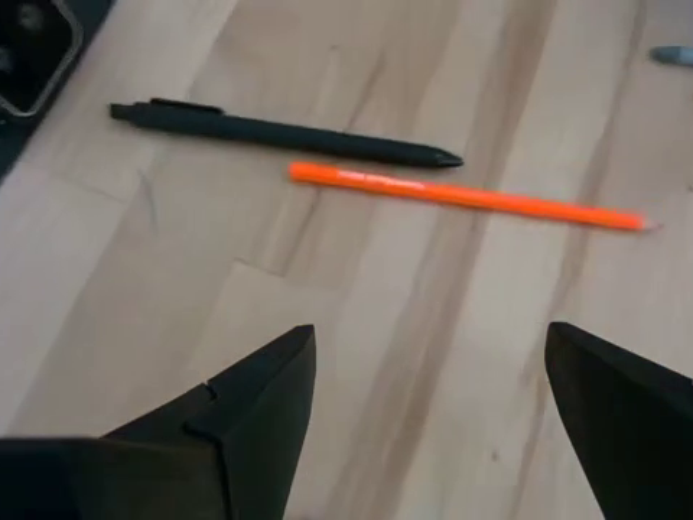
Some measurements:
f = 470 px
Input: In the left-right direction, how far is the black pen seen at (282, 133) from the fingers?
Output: left by 53 mm
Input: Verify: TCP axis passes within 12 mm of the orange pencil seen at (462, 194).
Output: no
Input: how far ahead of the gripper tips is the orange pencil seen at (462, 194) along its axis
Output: roughly 106 mm
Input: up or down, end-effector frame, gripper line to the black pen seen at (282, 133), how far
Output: up by 38 mm
